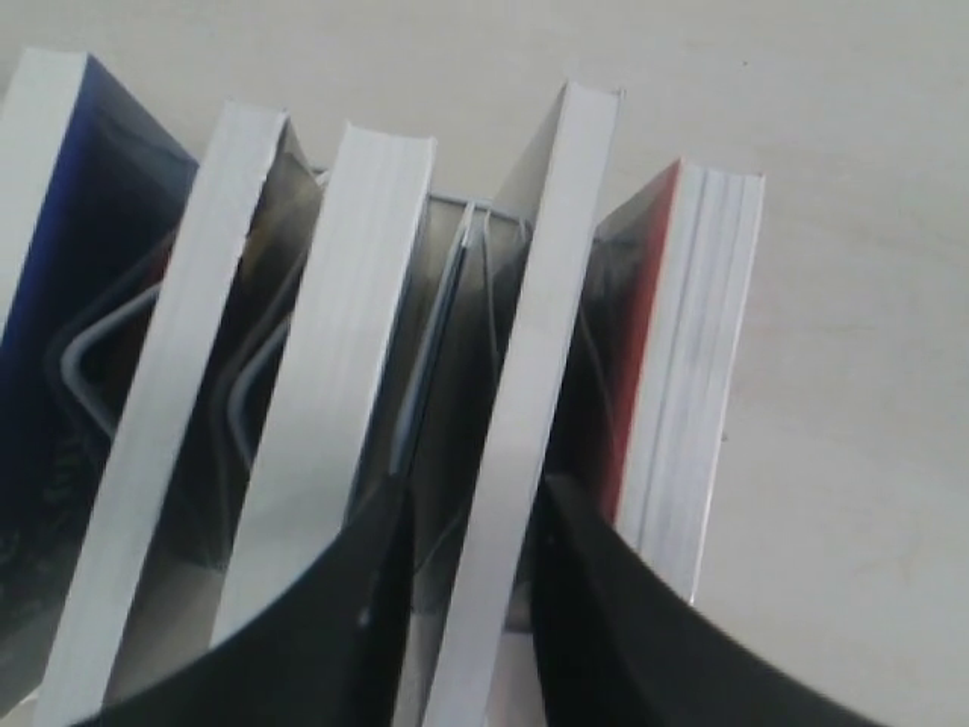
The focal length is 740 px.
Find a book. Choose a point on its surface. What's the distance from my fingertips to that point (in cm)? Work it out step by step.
Where the fingertips would meet: at (479, 531), depth ≈ 12.0 cm
Book: at (368, 227), depth ≈ 13.6 cm
Ahead = object depth - fingertip depth = 13.6 - 12.0 = 1.6 cm
Right of the fingertips ≈ -2.0 cm
Down from the fingertips ≈ -5.1 cm
Total distance = √(ahead² + right² + down²) = √(1.6² + (-2.0)² + (-5.1)²) = 5.7 cm
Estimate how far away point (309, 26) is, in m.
0.36
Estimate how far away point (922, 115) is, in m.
0.36
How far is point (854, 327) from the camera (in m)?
0.35
